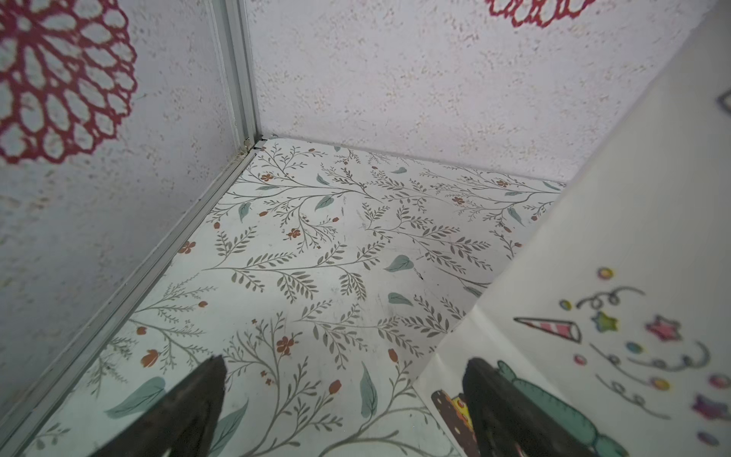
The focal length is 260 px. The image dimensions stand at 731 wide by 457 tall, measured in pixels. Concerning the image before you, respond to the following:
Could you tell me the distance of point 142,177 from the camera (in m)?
0.280

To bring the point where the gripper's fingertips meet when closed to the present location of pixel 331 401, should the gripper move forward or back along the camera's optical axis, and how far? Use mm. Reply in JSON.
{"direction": "forward", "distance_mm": 82}

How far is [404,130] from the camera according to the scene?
0.427m

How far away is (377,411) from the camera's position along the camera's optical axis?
17.4 centimetres

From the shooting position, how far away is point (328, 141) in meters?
0.448

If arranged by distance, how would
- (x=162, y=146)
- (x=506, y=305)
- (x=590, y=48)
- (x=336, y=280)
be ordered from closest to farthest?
(x=506, y=305) < (x=336, y=280) < (x=162, y=146) < (x=590, y=48)

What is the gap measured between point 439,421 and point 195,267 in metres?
0.232

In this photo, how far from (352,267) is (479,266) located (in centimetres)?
13.5

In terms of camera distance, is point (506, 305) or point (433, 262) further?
point (433, 262)

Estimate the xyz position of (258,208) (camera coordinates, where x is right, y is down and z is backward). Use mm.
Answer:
(-102, -20, -304)

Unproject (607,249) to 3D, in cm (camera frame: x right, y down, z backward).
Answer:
(6.7, 0.5, -6.4)

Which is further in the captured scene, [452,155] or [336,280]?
[452,155]

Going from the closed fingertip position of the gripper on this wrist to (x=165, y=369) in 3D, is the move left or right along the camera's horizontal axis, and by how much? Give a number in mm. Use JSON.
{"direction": "left", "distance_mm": 126}

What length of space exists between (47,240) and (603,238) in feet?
1.097

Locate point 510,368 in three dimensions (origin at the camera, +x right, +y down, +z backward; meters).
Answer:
(0.067, 0.053, -0.102)

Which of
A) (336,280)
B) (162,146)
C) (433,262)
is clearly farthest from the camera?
(162,146)

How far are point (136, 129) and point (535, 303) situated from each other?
0.353 m

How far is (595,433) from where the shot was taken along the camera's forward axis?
0.268 feet

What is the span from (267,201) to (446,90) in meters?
0.303

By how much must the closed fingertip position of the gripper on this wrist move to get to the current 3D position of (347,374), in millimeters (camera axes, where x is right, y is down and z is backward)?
(3, 51, -94)

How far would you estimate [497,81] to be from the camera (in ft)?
1.190

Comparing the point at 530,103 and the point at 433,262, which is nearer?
the point at 433,262

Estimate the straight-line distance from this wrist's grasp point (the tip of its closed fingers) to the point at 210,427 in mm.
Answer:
48

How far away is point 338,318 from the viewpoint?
0.217m

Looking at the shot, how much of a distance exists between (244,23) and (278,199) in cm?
25.3

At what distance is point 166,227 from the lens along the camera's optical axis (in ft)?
1.061

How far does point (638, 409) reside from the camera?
6.9 centimetres
